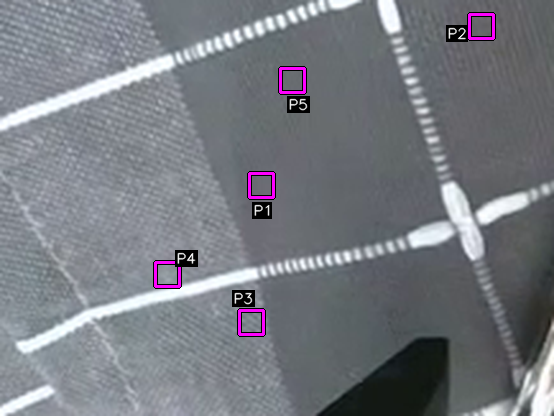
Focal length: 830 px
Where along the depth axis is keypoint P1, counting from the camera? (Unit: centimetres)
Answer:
11.3 centimeters
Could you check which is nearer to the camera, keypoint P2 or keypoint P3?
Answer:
keypoint P2
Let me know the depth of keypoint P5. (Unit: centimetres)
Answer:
10.5 centimeters
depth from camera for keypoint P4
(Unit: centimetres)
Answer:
12.3 centimeters
